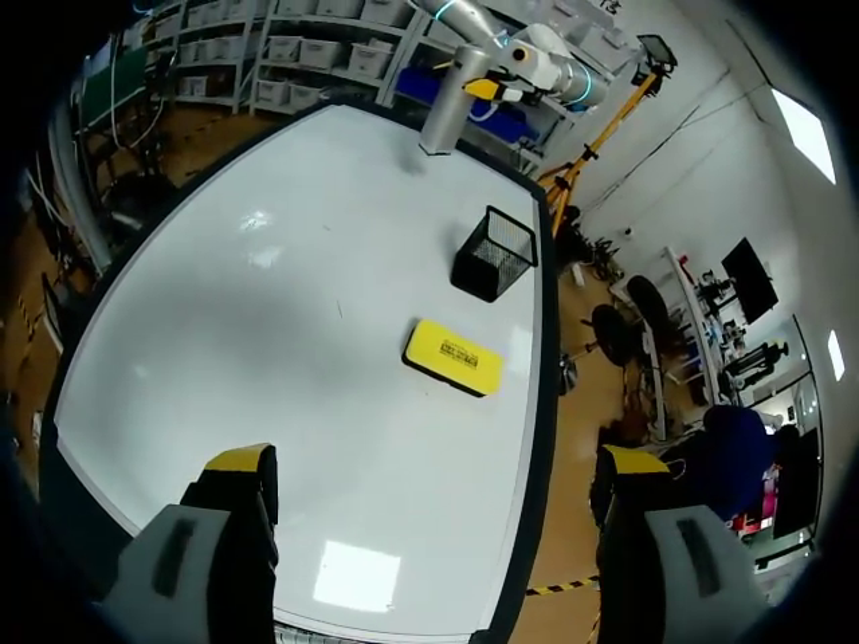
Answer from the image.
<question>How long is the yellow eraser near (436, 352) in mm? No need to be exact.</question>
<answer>114</answer>
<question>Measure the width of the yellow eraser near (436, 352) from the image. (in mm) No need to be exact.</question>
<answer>52</answer>
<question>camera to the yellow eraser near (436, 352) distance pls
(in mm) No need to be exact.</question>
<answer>302</answer>
